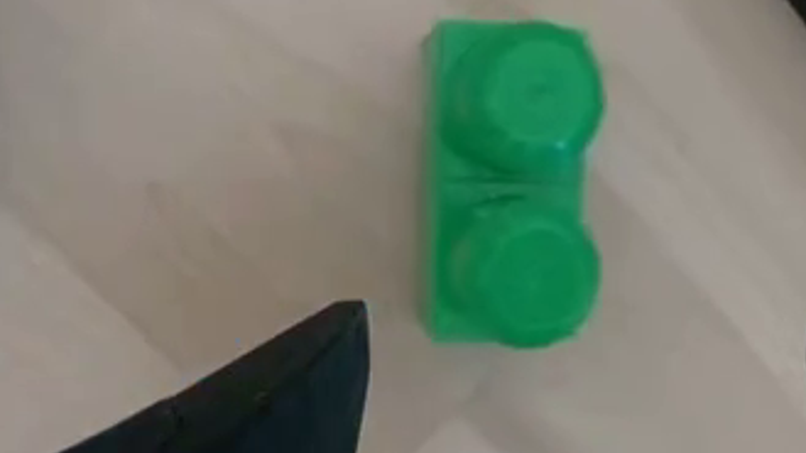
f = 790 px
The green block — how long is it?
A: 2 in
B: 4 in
A
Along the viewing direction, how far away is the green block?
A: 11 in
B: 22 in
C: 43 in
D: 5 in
D
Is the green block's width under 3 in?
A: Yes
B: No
A
